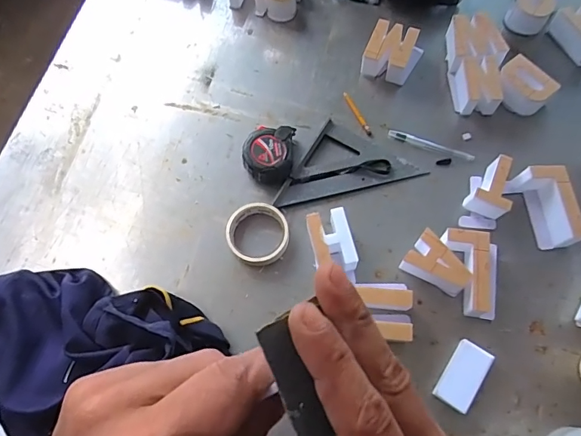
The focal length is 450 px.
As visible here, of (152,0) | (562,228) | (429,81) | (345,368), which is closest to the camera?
(345,368)

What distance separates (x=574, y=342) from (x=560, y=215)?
0.17m

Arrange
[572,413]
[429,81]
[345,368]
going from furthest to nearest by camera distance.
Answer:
[429,81] > [572,413] > [345,368]

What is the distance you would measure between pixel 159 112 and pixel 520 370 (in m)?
0.68

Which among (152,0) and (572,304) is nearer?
(572,304)

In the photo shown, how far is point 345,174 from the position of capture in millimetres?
708

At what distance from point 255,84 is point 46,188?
15.16 inches

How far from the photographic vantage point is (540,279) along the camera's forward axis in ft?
2.10

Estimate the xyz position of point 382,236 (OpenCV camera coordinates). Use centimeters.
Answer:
(13.8, 2.7, 67.4)

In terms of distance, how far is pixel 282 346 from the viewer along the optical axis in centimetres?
16.8

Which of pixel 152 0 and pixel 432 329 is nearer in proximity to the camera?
pixel 432 329

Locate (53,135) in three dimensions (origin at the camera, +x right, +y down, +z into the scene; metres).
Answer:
(-0.403, -0.140, 0.763)

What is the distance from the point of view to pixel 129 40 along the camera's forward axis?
2.752ft

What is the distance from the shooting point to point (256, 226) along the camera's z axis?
2.241 feet

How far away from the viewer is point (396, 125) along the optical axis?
0.74 meters

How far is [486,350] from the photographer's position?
23.15 inches

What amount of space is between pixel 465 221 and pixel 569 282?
0.17m

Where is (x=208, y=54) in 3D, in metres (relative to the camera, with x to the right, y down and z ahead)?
(-0.149, -0.299, 0.819)

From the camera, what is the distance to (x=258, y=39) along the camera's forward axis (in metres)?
0.82

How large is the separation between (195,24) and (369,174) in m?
0.45

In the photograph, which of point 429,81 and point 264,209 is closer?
point 264,209

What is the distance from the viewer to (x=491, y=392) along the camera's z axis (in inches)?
22.86

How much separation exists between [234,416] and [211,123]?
2.131 feet
